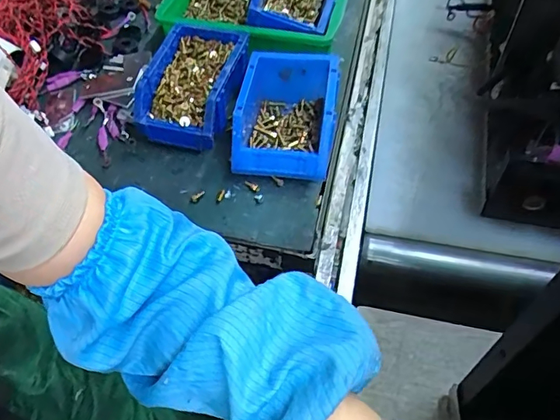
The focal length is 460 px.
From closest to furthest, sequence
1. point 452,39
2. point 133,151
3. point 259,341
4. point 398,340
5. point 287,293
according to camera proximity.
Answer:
point 259,341, point 287,293, point 398,340, point 133,151, point 452,39

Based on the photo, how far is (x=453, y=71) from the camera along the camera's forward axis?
0.71m

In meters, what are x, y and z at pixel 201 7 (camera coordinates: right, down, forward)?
(-0.122, -0.309, 0.711)

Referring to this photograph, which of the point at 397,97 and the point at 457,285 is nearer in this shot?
the point at 457,285

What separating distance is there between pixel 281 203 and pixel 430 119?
0.26m

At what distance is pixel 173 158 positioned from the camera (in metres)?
0.56

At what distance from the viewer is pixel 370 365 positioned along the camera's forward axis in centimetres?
25.8

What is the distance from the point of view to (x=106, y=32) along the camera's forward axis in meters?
0.70

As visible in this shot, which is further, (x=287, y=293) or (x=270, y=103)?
(x=270, y=103)

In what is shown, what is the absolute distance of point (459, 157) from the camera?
0.60 m

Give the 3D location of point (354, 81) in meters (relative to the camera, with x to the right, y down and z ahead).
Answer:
(0.105, -0.185, 0.688)

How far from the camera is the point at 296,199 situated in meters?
0.53

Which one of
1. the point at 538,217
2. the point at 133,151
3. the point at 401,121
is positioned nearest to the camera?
the point at 538,217

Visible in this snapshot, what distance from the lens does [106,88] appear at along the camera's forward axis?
0.62 meters

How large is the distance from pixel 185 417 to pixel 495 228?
414mm

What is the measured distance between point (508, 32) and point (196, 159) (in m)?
0.45

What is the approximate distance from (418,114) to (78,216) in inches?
21.02

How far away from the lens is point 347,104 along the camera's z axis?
2.143 feet

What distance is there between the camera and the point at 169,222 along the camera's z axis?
0.29m

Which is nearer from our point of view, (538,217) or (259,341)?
(259,341)

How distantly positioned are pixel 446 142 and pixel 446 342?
0.29m

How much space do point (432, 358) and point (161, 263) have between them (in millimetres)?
287

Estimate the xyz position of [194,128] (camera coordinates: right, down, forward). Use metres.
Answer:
(-0.102, -0.096, 0.542)
